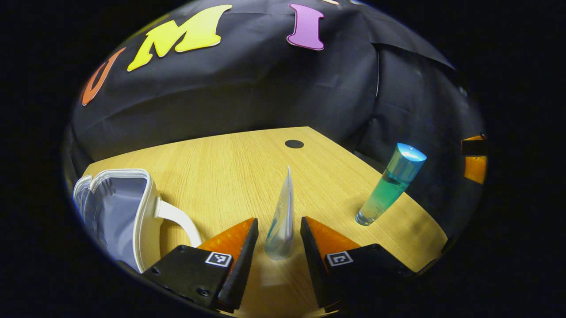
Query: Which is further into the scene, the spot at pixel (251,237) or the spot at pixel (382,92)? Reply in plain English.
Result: That would be the spot at pixel (382,92).
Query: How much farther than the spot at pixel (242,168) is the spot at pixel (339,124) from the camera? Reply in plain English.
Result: My estimate is 9.6 inches.
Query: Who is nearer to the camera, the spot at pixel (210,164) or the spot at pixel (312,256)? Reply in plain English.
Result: Should be the spot at pixel (312,256).
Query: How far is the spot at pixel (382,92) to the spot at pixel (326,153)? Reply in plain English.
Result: roughly 17.9 inches
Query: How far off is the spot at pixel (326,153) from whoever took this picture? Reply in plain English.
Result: About 14.0 inches.
